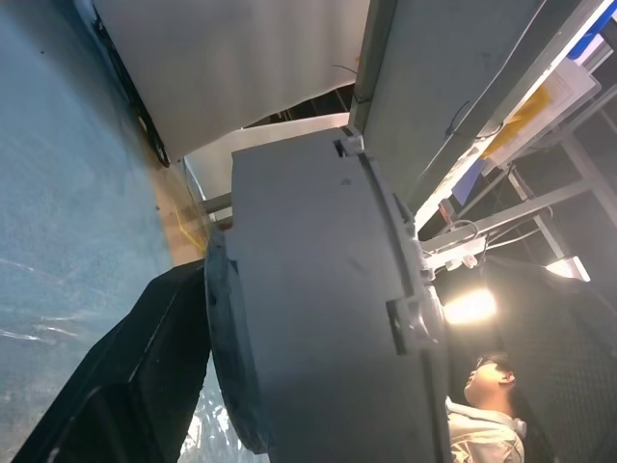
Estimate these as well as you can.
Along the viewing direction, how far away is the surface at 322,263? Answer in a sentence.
It's about 6.9 cm away.
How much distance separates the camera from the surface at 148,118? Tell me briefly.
About 64.2 cm.
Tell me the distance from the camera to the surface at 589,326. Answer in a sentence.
It's roughly 6.4 cm from the lens.
